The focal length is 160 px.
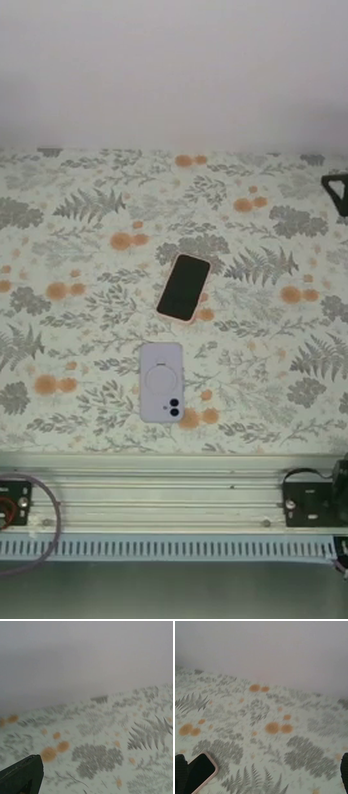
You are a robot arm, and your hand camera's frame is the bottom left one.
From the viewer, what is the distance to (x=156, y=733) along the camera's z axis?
420 millimetres

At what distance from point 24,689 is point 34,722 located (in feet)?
0.32

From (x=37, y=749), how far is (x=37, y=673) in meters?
0.19

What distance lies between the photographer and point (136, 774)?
0.36 meters

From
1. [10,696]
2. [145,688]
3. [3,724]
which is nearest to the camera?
[10,696]

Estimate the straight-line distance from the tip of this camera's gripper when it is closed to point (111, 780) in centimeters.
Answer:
30.2

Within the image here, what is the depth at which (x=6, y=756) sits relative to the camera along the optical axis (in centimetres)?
42.1

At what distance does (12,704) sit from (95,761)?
0.28 m

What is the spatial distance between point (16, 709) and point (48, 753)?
0.555ft

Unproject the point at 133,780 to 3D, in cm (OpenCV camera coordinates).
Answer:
(11.1, 17.3, 35.3)

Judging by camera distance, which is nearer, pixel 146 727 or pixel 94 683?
pixel 146 727

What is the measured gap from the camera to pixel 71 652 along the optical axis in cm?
37.5

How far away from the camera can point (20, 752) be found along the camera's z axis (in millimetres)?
423

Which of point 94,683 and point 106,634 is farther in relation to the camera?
point 94,683

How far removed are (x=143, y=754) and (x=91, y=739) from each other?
143mm

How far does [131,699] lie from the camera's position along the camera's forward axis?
50.0cm

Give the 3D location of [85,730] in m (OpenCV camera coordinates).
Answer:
(-0.002, 0.064, 0.445)

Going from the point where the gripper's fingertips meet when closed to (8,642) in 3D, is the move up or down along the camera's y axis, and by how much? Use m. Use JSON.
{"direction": "up", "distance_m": 0.163}

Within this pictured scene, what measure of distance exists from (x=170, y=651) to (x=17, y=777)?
0.48 metres

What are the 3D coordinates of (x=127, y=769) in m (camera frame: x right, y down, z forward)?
(0.101, 0.152, 0.371)

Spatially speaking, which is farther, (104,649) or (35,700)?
(35,700)

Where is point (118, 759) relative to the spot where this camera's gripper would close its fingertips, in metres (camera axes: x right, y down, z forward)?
(0.063, 0.097, 0.294)

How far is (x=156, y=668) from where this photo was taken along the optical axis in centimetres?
46.4

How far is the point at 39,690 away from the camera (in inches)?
17.73

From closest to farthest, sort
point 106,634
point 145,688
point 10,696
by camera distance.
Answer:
point 106,634 < point 10,696 < point 145,688

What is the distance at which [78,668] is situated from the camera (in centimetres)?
41.6

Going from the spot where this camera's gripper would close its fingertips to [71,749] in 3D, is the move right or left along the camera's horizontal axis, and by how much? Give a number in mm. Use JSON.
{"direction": "left", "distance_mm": 55}
